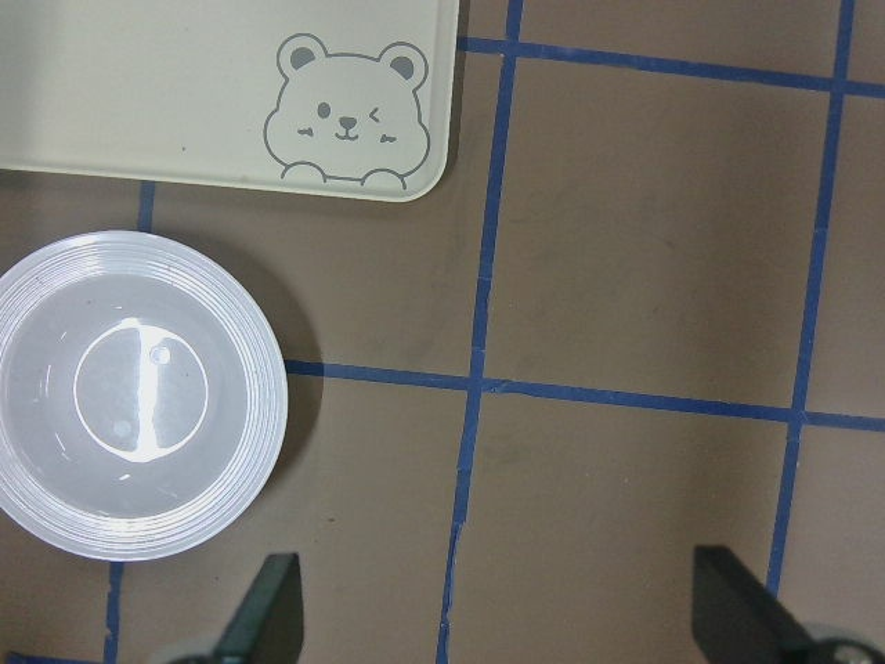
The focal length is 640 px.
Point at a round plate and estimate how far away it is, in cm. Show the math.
Pixel: (145, 401)
Opposite edges: (143, 234), (143, 558)
Size in pixels = 558 - 234 = 324 px
Real size ≈ 22.0 cm
Depth = focal length * real size / size in pixels = 640 * 22.0 / 324 = 43.5 cm
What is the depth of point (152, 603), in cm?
47.3
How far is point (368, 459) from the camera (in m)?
0.469
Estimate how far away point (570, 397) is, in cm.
46.8
